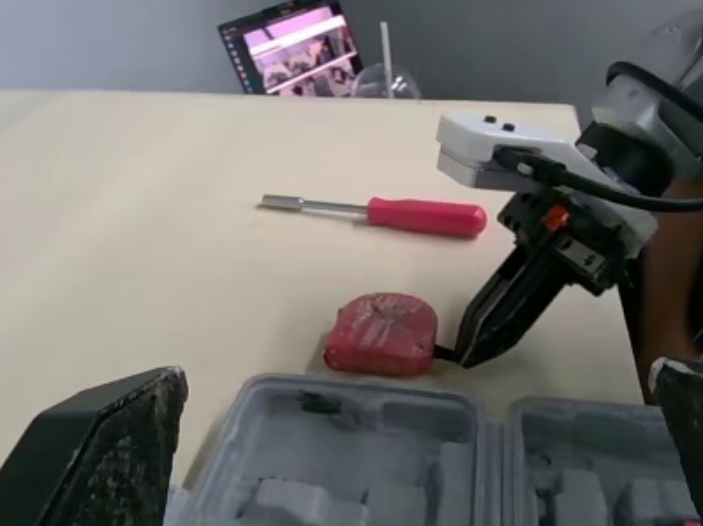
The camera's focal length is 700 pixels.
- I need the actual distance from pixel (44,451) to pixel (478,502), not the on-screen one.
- That's roughly 23.0 cm.
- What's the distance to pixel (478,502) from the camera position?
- That's 27.0 cm.
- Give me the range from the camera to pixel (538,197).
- Maybe 31.9 cm.
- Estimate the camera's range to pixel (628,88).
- 32.7 cm.
